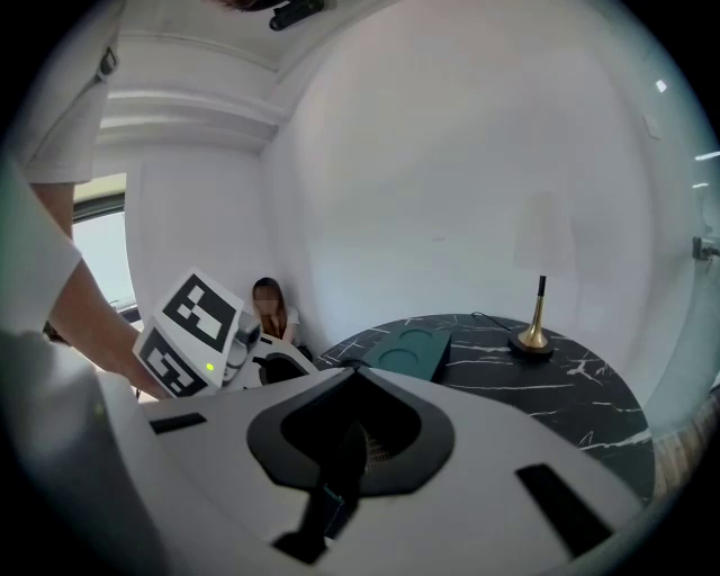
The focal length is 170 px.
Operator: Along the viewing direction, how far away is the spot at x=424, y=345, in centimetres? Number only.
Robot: 35.7
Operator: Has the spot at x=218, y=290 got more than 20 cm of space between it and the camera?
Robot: no
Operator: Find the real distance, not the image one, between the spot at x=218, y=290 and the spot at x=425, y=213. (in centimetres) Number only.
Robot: 66.0
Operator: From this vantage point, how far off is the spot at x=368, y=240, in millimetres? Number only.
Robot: 767
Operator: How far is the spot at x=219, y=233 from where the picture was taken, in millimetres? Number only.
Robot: 998
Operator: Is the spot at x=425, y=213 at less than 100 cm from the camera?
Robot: yes
